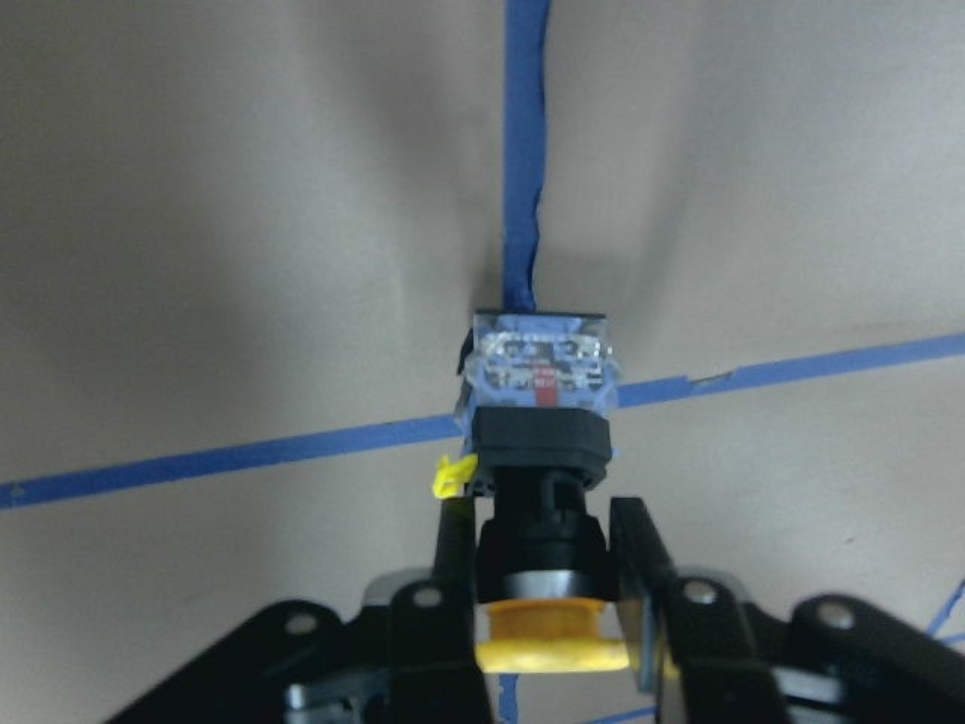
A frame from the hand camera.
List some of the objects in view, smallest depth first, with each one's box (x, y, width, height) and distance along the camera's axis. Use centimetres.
blue tape: [502, 0, 48, 312], 14.1 cm
blue tape: [0, 333, 965, 177], 19.6 cm

